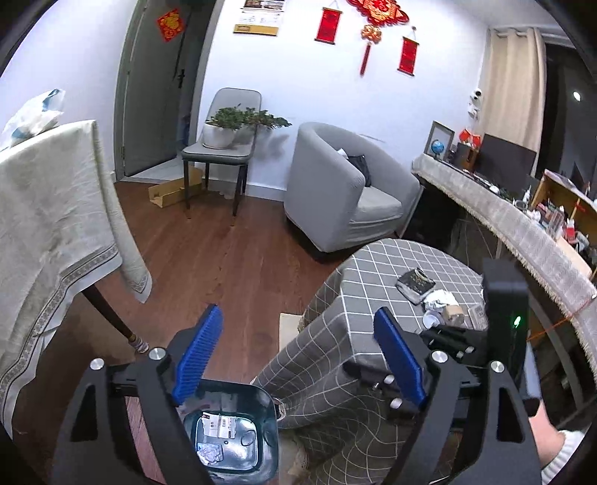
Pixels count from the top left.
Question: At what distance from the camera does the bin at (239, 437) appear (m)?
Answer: 0.47

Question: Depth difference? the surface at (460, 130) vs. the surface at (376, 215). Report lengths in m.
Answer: 0.23

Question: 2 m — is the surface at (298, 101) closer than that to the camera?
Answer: Yes.

